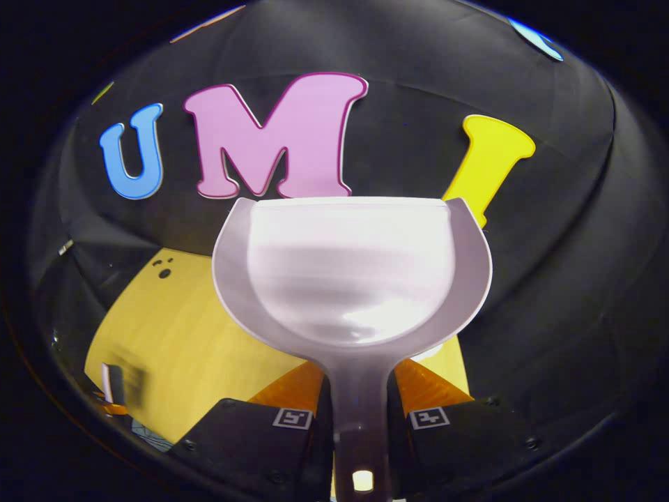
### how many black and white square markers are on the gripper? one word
Two

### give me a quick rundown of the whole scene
A gripper with orange fingers is holding up a pale, scoop-shaped plastic tool like a dustpan. Behind it is a dark fabric backdrop with big colorful letters, including a blue U, a pink M and a yellow one that looks like an I. Below that is a yellow surface with a few small dark spots near one corner.

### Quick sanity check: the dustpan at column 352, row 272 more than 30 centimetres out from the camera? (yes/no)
no

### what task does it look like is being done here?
Handling a dustpan-like scoop, probably to scoop or sweep something up

